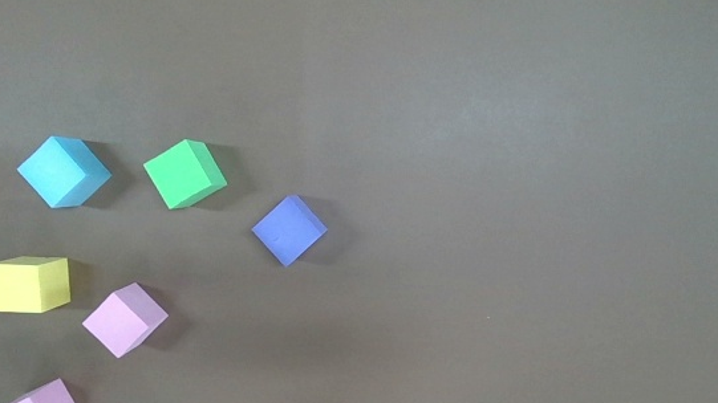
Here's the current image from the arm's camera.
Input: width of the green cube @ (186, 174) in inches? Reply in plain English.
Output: That'd be about 2.9 in.
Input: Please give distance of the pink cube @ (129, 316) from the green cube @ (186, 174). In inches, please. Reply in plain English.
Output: 7.6 in
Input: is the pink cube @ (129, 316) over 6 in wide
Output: no
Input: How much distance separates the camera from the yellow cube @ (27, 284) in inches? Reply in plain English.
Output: Somewhere near 24.4 in.
